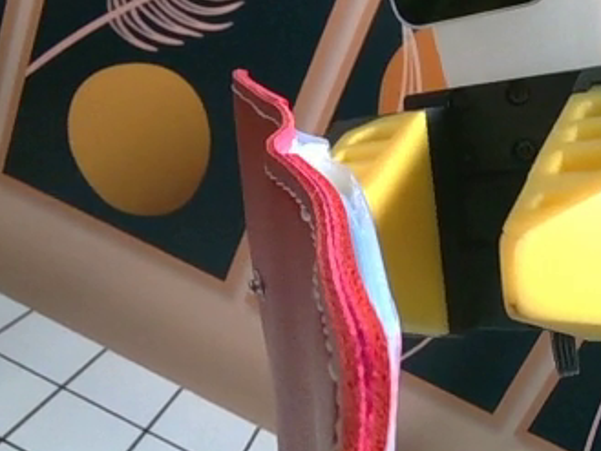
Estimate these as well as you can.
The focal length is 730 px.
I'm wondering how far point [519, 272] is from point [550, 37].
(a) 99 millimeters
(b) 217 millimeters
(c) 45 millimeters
a

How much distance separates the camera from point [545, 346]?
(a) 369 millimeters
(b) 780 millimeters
b

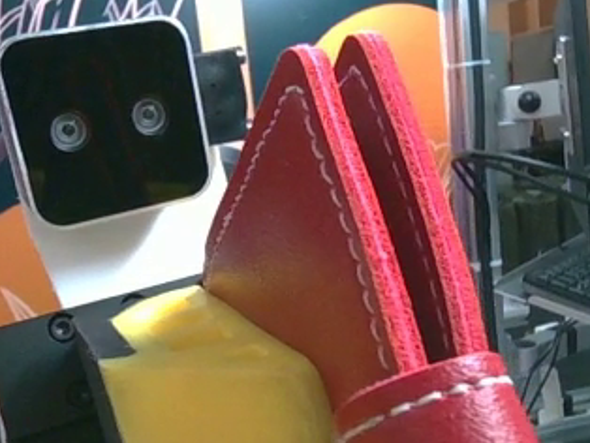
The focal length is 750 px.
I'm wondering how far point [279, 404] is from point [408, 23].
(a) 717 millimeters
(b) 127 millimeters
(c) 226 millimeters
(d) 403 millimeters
a

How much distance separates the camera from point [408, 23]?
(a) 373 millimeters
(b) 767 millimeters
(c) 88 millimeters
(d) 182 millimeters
b

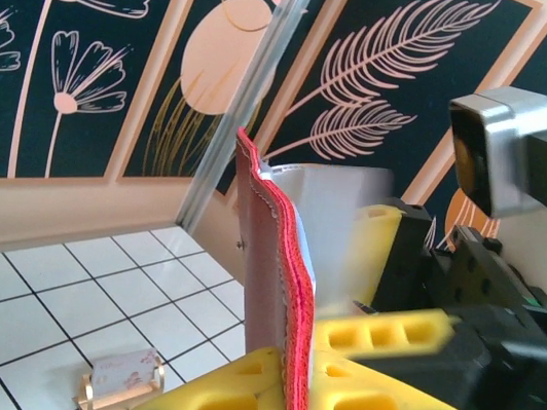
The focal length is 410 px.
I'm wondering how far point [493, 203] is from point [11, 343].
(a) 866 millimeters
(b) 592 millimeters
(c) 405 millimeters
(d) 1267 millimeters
b

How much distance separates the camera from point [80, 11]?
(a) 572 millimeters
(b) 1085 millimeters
a

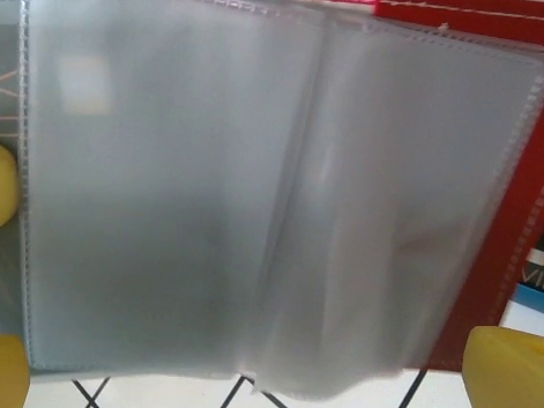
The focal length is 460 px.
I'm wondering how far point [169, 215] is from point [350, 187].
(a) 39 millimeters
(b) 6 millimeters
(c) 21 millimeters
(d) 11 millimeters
a

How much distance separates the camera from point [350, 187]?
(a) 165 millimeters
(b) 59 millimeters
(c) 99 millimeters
c

